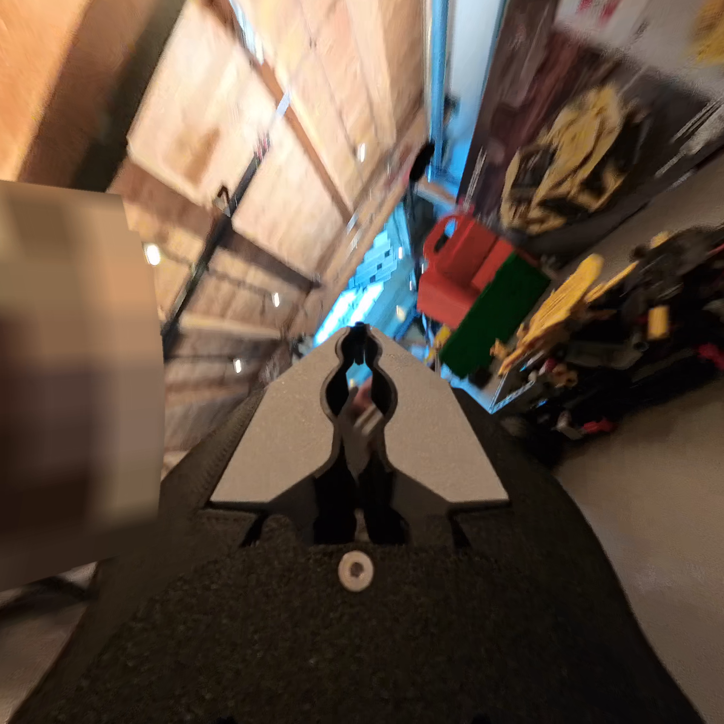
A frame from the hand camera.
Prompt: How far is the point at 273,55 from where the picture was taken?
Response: 243.7 centimetres.

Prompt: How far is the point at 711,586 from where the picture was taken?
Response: 10.2 centimetres.

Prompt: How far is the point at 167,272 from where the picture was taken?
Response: 308.7 centimetres.

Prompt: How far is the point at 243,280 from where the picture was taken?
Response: 416.4 centimetres.

